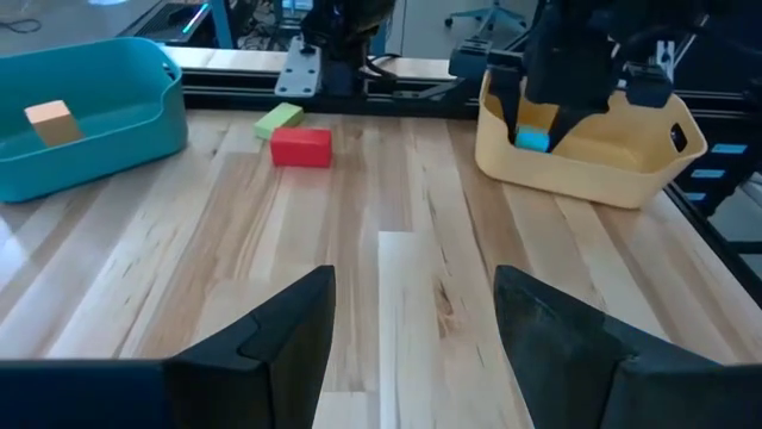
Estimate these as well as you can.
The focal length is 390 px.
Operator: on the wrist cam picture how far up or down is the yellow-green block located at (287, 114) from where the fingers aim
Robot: The yellow-green block located at (287, 114) is 14 millimetres up.
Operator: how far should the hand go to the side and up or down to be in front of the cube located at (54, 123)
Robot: 310 millimetres left and 18 millimetres up should do it.
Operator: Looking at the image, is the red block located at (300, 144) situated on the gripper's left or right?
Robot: From what I can see, left.
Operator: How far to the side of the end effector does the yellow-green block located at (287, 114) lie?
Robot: Roughly 126 millimetres left for the yellow-green block located at (287, 114).
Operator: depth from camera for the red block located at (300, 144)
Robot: Roughly 397 millimetres.
